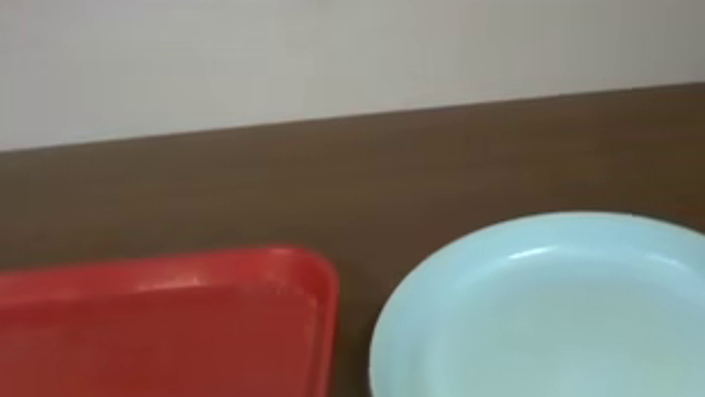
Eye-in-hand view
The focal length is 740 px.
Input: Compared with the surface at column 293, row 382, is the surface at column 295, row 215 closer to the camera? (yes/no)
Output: no
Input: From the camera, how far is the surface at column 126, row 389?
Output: about 371mm
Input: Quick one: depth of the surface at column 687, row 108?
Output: about 552mm
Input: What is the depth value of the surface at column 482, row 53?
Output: about 597mm
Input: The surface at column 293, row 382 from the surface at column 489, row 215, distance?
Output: about 172mm
